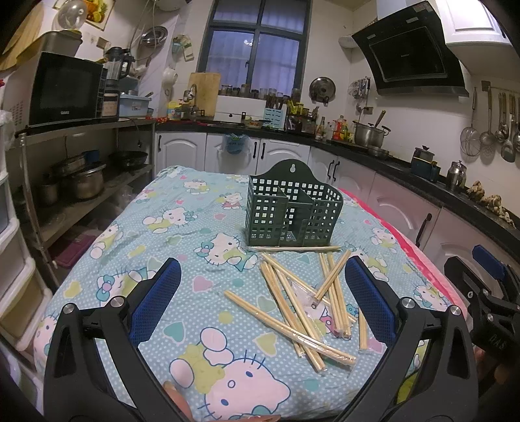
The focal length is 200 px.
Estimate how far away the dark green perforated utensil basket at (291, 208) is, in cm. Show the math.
Real size ≈ 17.2 cm
Edge pixels: (293, 246), (295, 159)
Size in the image = √((295 - 293)² + (246 - 159)²) = 87 px
Depth = focal length · real size / size in the image = 200 · 17.2 / 87 = 39.5 cm
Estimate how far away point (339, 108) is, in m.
1.893
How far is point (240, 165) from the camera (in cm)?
152.8
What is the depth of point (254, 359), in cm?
16.9
